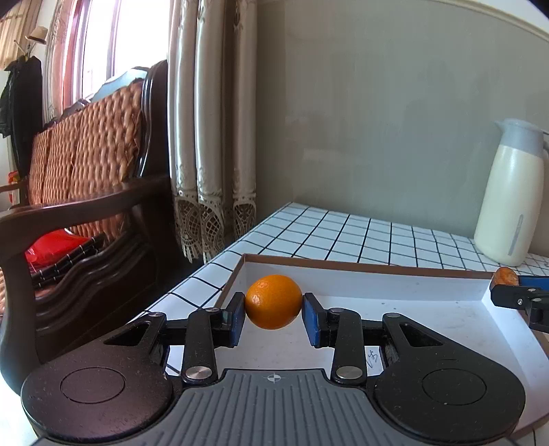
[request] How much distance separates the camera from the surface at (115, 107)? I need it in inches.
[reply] 23.8 inches
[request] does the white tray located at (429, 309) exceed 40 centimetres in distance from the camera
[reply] nope
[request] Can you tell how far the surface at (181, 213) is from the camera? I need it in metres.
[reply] 0.594 metres
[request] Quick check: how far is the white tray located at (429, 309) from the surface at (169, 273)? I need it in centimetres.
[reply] 64.9 centimetres
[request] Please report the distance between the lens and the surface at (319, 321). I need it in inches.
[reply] 4.1 inches
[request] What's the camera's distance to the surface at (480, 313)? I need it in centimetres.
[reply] 24.0 centimetres
